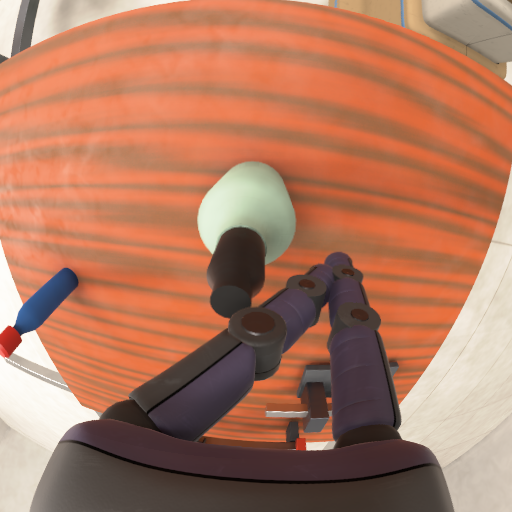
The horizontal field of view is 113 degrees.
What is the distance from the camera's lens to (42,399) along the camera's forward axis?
84.08 inches

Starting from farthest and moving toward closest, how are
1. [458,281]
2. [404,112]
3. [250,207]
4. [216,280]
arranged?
[458,281], [404,112], [250,207], [216,280]

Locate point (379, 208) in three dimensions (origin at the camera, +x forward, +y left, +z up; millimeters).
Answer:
(256, -134, 52)

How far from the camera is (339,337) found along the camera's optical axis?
0.271 ft

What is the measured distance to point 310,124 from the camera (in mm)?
222

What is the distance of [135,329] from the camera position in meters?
0.35

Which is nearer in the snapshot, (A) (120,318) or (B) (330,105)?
(B) (330,105)

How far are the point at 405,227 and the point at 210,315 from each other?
0.27 metres

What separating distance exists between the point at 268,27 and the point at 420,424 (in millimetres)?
3186

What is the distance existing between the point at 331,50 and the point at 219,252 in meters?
0.23

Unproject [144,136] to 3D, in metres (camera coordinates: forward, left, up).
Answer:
(0.230, 0.115, 0.123)

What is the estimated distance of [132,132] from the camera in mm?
227

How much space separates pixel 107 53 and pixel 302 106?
0.718ft

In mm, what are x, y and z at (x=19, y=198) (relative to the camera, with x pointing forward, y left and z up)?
(258, 344, 84)

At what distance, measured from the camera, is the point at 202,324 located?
0.34 m

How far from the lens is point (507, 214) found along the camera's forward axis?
94.0 cm

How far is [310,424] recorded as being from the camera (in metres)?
0.31

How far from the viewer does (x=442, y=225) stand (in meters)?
0.26

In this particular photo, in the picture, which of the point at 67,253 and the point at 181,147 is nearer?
the point at 181,147

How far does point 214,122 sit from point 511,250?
5.914 ft

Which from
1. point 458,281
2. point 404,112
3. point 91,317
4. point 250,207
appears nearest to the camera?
point 250,207

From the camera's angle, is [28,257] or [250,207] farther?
[28,257]

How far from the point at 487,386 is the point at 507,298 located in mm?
1402
